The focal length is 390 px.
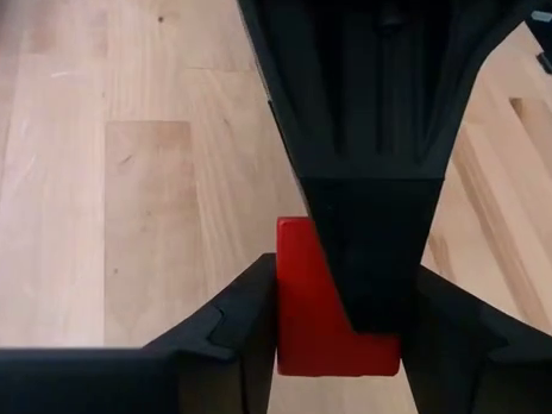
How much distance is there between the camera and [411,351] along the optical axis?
85 millimetres

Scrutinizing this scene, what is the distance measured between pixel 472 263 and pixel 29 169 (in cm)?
25.8

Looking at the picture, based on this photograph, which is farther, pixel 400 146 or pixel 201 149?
pixel 201 149

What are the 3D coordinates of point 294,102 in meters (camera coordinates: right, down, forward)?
(0.003, -0.019, 0.069)

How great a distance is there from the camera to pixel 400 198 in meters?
0.071

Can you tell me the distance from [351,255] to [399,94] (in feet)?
0.103

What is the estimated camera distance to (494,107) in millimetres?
318

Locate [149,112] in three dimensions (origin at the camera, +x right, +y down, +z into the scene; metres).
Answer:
(-0.076, -0.057, 0.237)

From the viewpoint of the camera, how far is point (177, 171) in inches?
8.72

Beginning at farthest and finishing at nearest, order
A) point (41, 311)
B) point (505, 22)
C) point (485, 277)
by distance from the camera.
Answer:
point (485, 277) > point (41, 311) > point (505, 22)

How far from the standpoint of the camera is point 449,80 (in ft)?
0.213

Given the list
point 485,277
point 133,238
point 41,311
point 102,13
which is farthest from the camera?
point 102,13

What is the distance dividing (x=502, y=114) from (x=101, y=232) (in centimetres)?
31.8

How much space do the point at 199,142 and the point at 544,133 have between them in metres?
0.290

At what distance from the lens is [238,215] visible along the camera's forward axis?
0.710 ft

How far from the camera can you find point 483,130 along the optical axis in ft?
0.982

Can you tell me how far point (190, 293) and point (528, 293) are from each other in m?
0.207

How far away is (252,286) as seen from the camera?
0.281 feet

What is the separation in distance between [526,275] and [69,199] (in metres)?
0.275

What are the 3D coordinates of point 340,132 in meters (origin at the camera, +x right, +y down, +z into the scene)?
(0.012, -0.013, 0.070)

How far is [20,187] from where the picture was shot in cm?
19.8

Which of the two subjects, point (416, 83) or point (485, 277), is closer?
point (416, 83)

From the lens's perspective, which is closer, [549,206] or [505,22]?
[505,22]
